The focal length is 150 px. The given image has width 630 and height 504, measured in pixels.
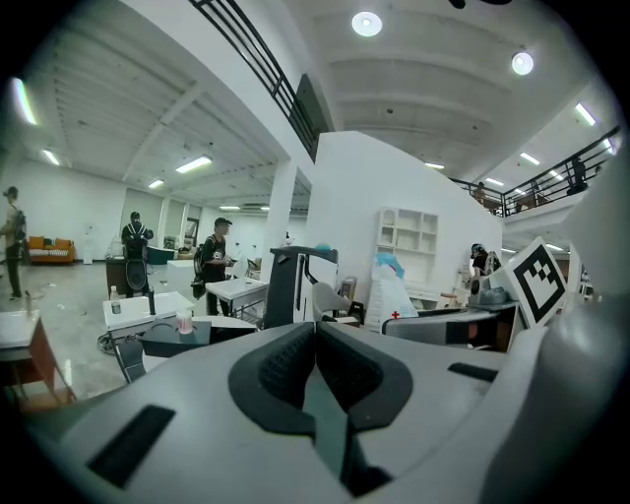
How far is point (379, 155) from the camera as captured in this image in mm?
2698

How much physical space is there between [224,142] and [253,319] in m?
3.109

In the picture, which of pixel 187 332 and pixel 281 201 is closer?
pixel 187 332

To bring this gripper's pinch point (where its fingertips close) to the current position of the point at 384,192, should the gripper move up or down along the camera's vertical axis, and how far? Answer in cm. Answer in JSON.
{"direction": "up", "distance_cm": 116.2}

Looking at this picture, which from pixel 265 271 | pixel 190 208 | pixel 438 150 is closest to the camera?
pixel 265 271

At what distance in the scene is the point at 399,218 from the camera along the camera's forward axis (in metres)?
2.461

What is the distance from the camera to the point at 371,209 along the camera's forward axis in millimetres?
2695

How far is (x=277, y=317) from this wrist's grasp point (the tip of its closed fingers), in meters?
1.689

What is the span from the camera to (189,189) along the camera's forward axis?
4.005 m

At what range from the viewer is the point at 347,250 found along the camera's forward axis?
108.86 inches

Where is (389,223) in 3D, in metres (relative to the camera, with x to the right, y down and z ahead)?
(1.289, -0.453, 2.461)

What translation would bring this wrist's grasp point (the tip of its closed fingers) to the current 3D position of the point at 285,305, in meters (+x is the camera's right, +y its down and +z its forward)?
(-0.337, 0.558, 1.435)

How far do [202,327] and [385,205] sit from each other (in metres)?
3.015

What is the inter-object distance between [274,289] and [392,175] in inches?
116.00

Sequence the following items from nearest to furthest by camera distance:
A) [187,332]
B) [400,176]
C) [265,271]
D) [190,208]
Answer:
[187,332], [265,271], [400,176], [190,208]

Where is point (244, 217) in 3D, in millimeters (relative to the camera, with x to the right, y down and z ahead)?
(-3119, -1417, 6053)

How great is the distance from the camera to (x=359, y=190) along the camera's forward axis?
109.51 inches

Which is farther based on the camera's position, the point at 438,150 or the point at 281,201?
the point at 438,150

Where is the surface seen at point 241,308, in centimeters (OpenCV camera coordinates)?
(-91.4, 72.6, 164.8)

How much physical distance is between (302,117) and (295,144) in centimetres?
128.4

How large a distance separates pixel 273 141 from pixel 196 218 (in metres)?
5.885

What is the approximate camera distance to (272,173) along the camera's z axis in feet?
9.657

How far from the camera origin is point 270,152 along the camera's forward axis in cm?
245.2

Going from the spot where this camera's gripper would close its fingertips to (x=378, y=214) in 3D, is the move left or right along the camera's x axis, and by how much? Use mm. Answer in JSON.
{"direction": "right", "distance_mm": 1163}

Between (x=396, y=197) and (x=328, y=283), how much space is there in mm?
2202

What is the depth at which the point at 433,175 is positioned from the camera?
238.0 cm

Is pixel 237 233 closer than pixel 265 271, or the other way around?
pixel 265 271
